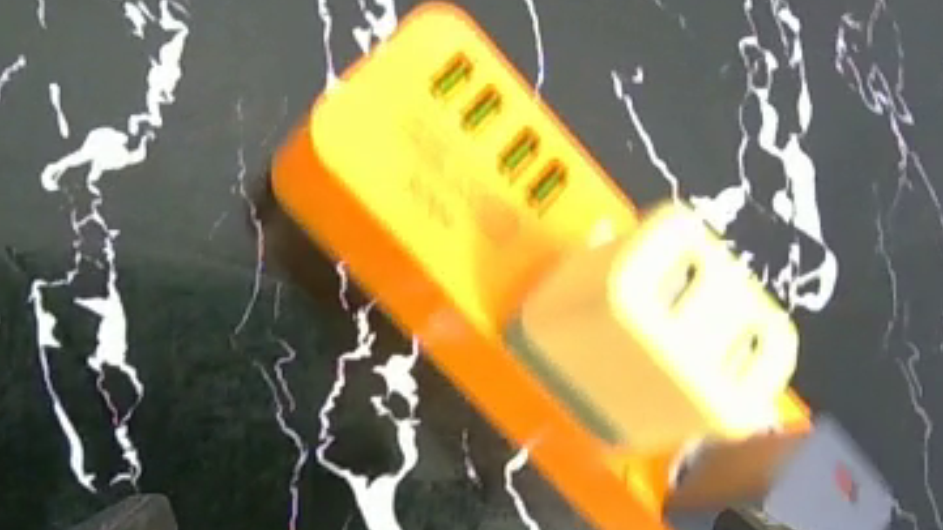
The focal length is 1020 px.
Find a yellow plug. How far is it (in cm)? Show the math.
Location: (649, 330)
Endpoints: (575, 254), (753, 431)
Apparent size = sqrt((753 - 575)**2 + (431 - 254)**2) = 251 px
True size ~ 4.6 cm
Distance = focal length * true size / apparent size = 1020 * 4.6 / 251 = 18.7 cm
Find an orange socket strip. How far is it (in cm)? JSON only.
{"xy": [434, 176], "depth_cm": 21.0}
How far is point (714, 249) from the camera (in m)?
0.184
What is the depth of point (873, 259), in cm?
30.8
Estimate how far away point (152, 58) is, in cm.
22.5
